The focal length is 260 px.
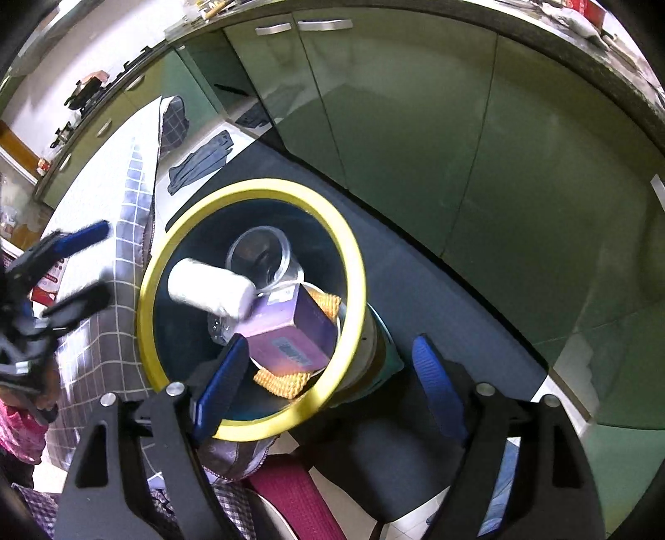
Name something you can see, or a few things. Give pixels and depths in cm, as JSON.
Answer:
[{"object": "white pill bottle", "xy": [208, 287], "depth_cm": 21.3}, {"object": "checked cloth", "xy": [125, 249], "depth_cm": 21.5}]

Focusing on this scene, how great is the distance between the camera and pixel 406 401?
711 millimetres

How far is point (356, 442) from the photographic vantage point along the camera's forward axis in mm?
692

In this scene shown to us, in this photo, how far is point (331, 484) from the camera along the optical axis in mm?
648

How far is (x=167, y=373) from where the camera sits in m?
0.20

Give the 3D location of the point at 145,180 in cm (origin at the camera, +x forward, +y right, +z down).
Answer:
(27.3, -26.1, -13.0)

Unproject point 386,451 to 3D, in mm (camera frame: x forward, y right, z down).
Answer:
(661, 180, 574)

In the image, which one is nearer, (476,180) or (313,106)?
(476,180)

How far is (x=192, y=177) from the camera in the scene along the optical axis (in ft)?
4.40

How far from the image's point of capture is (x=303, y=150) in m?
0.93

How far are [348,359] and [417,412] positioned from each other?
27.81 inches

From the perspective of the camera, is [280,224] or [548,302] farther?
[548,302]

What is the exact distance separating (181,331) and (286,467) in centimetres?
30.4

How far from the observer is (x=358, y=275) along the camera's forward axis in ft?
0.57

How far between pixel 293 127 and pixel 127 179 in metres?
0.70

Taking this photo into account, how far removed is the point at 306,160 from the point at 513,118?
0.87 metres

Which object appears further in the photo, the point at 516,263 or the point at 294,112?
the point at 294,112

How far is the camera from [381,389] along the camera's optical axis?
744mm
